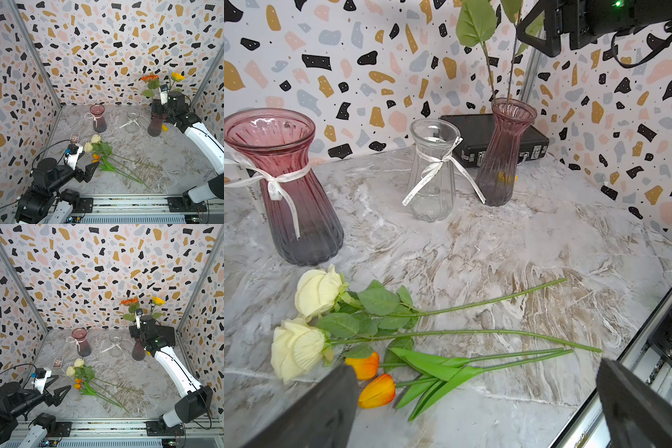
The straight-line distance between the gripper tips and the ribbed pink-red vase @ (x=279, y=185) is thirty-six centimetres.
